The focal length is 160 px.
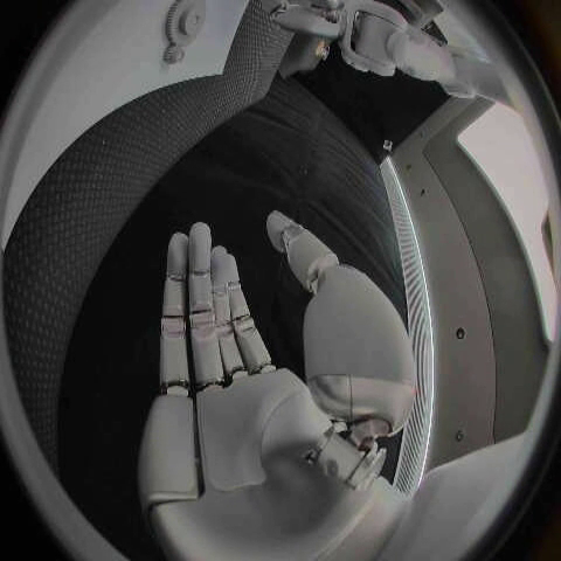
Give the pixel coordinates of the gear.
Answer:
[186, 21]

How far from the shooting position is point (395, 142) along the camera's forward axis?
69.40 inches

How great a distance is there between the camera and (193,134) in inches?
10.01

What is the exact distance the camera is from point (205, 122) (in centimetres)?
26.4
